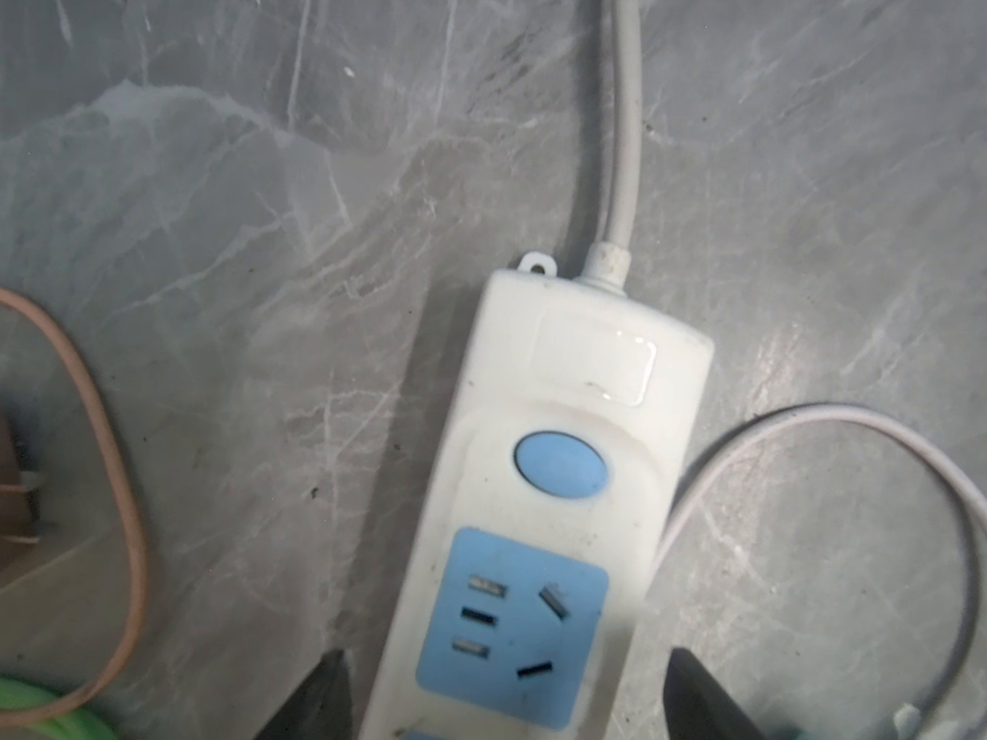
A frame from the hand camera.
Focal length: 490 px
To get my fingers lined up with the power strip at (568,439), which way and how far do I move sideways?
Right by 12 mm.
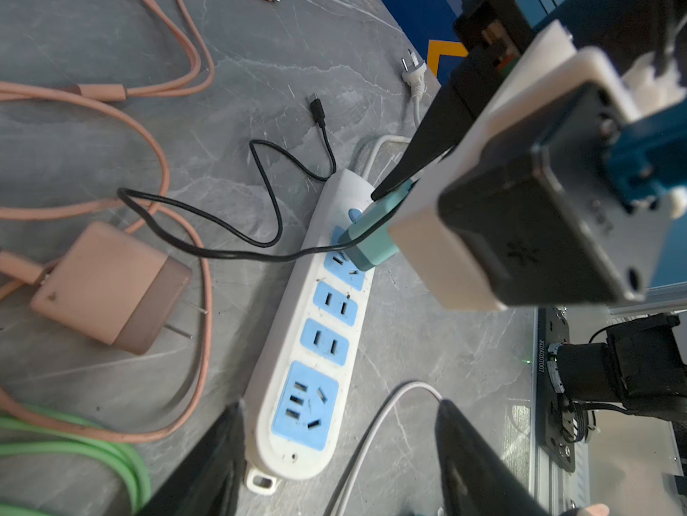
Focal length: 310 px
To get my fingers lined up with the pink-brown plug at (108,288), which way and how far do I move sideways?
Left by 98 mm.
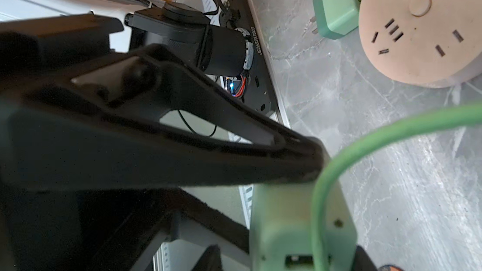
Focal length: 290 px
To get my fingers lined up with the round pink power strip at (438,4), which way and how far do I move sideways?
Right by 98 mm.
